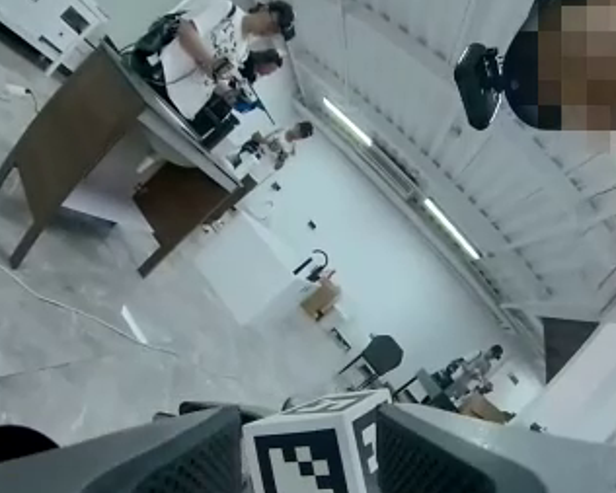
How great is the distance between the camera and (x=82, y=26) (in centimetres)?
201.5

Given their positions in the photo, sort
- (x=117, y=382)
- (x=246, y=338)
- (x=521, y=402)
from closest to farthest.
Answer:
(x=117, y=382), (x=246, y=338), (x=521, y=402)

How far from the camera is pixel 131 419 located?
783 mm

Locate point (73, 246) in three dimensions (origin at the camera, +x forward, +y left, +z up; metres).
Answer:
(1.142, 1.077, 0.014)

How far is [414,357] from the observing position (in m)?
4.503

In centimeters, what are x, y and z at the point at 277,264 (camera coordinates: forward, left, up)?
(218.5, 22.6, -13.0)

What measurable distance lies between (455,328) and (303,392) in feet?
11.171

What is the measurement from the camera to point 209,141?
1.133 metres

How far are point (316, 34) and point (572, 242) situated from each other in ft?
13.478

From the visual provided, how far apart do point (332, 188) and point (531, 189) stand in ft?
10.439

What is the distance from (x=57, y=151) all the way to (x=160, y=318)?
2.949 feet

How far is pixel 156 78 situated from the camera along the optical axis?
121.0cm

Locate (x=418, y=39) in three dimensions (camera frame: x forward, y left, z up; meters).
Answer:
(2.468, -1.061, 2.015)

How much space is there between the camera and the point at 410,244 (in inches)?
189.04

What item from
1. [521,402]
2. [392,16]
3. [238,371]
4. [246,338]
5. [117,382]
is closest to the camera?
[117,382]

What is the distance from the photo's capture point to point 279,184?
17.382 feet

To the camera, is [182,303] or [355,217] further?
[355,217]

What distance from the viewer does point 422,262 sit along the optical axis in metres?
4.717

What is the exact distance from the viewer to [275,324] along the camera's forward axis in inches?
115.20

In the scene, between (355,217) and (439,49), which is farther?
(355,217)

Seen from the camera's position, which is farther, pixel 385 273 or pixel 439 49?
pixel 385 273

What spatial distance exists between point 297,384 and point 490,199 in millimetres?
3193

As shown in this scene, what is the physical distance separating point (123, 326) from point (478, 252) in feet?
14.336
